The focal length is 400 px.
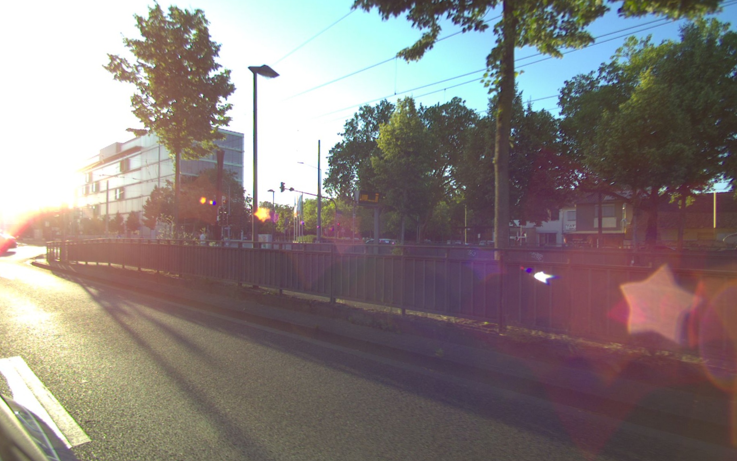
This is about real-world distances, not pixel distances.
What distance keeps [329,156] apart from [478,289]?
44.2 m

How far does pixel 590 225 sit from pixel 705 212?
36.5 feet

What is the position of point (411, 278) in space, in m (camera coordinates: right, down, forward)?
(0.58, 0.64, 5.52)

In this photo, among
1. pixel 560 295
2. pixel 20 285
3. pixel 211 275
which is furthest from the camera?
pixel 20 285

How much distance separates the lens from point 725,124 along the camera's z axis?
24174mm

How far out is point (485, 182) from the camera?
91.7ft

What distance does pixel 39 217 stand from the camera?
257 ft

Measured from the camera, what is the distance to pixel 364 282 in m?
6.05

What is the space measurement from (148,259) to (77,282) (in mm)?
3180

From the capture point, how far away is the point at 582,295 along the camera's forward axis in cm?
411

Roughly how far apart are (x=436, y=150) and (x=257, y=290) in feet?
46.4

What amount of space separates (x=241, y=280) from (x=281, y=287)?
1.39 metres

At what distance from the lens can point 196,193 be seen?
68.4 meters

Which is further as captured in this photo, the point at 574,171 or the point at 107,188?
the point at 107,188

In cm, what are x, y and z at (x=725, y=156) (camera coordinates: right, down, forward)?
(1833, -371, 2101)

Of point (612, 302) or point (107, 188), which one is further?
point (107, 188)

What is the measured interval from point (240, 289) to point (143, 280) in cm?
487

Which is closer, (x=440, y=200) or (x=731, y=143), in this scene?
(x=731, y=143)

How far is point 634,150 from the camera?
13.2 metres

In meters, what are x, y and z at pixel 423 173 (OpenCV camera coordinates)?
(2.69, -2.75, 19.91)

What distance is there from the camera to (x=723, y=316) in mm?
3445

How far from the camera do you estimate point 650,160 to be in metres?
13.8

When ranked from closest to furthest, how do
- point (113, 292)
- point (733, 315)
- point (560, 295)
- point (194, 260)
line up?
point (733, 315), point (560, 295), point (194, 260), point (113, 292)
